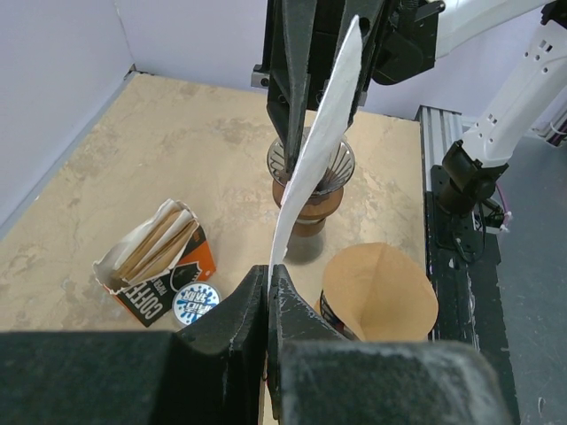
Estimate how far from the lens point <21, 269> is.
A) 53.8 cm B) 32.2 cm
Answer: A
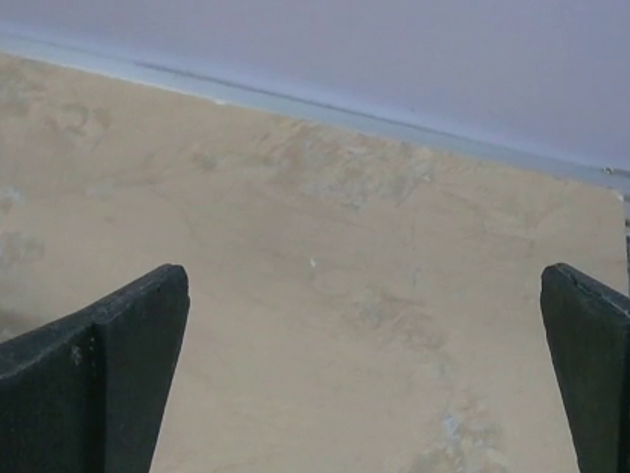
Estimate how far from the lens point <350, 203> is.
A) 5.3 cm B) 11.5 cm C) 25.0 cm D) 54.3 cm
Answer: D
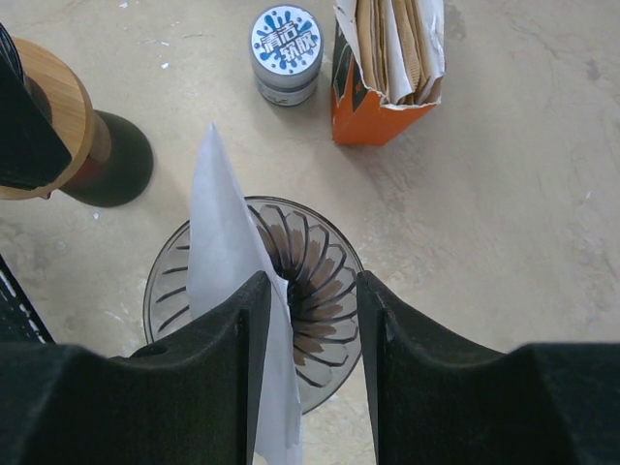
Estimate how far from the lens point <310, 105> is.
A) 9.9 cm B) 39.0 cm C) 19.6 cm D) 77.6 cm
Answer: B
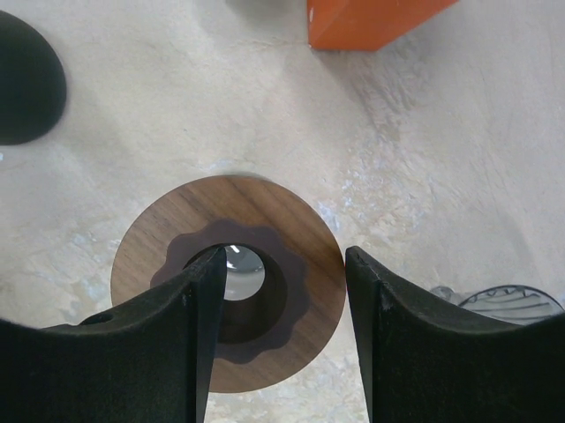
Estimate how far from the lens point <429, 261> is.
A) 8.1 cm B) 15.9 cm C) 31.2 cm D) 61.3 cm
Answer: C
